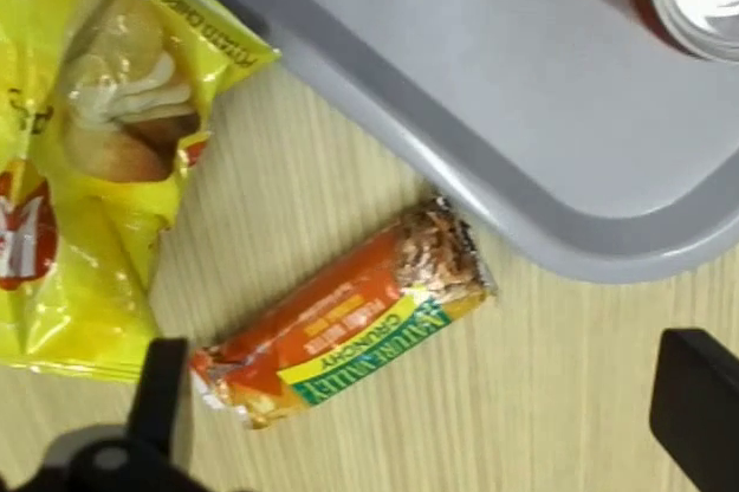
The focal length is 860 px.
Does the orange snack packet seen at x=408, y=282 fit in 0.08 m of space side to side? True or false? True.
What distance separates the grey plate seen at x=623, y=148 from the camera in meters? 0.314 m.
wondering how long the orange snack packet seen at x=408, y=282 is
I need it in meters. 0.122 m.
